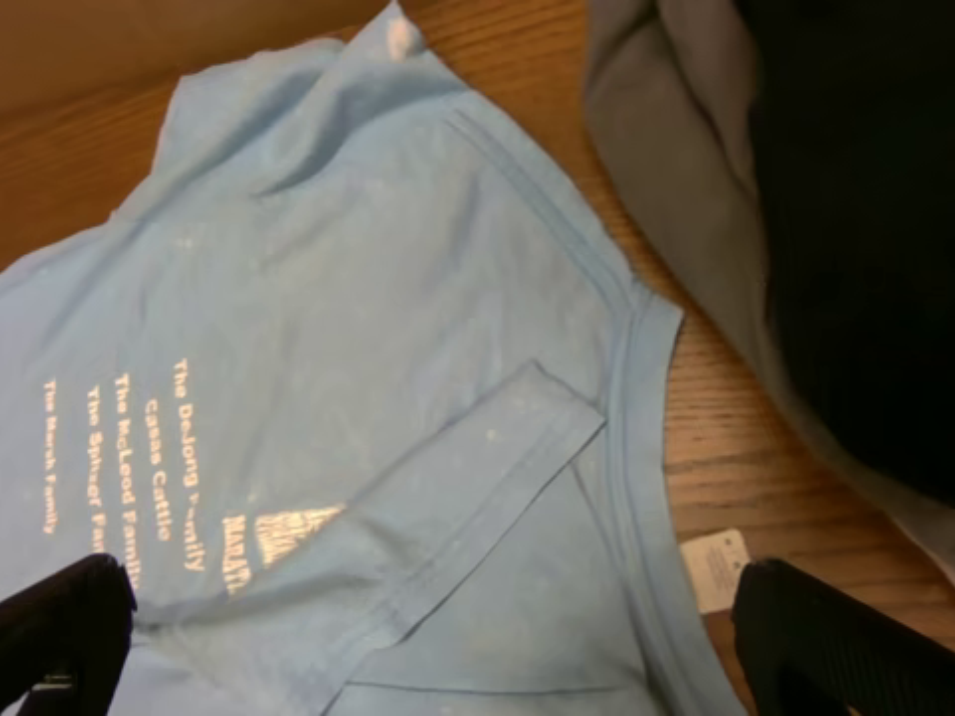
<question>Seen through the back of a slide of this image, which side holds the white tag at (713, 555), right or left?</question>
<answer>Left</answer>
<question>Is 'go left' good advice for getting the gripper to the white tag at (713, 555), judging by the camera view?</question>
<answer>No</answer>
